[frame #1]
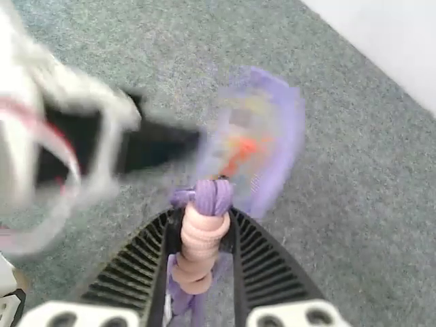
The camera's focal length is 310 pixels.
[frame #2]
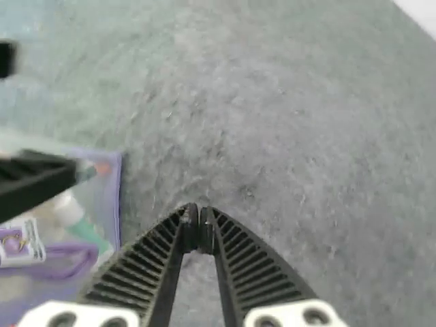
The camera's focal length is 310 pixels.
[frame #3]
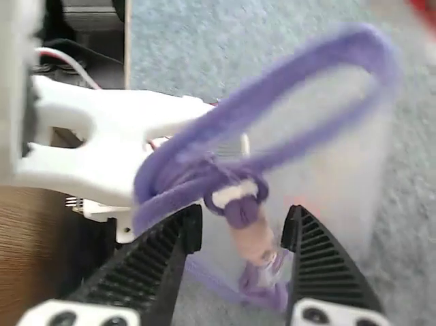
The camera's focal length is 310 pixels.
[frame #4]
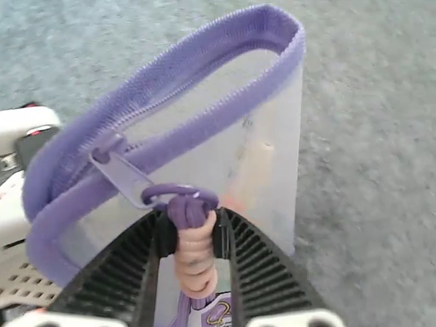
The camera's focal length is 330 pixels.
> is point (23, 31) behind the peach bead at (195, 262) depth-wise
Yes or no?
Yes.
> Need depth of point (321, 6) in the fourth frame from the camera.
377 millimeters.
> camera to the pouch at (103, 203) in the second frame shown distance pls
314 millimeters.
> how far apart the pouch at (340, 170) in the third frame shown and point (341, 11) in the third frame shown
202 millimeters.
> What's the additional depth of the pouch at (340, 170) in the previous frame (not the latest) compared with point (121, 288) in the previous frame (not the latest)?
235 millimeters.
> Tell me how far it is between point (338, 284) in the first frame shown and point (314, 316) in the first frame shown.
295 millimeters.
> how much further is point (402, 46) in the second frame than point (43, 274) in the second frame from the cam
97 millimeters.
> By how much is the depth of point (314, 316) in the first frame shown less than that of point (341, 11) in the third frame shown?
297 millimeters.
